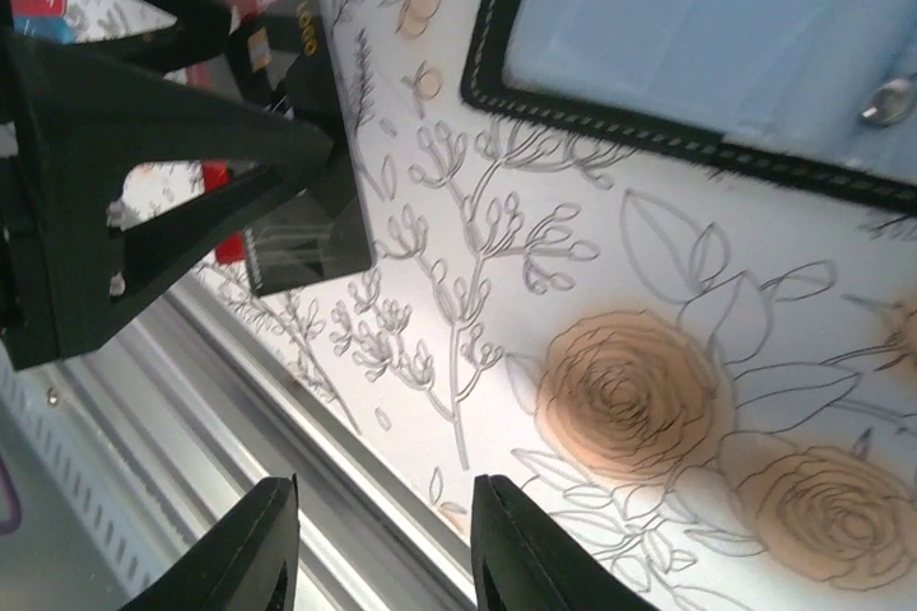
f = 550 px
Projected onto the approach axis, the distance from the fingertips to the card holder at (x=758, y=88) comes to 3.0 cm.
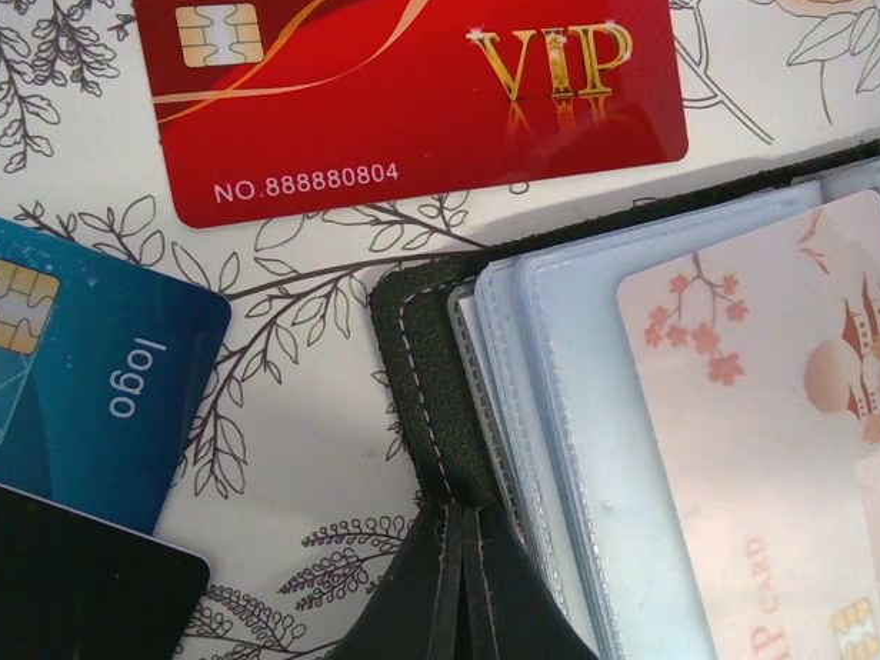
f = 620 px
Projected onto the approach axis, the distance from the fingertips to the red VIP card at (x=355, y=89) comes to 2.7 cm.
